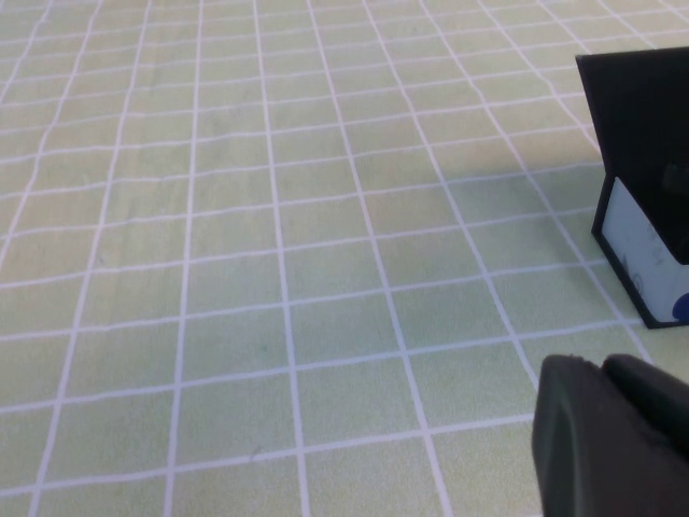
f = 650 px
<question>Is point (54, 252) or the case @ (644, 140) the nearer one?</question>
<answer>The case @ (644, 140).</answer>
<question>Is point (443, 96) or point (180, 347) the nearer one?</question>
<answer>Point (180, 347).</answer>
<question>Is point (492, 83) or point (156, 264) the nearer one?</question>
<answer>Point (156, 264).</answer>
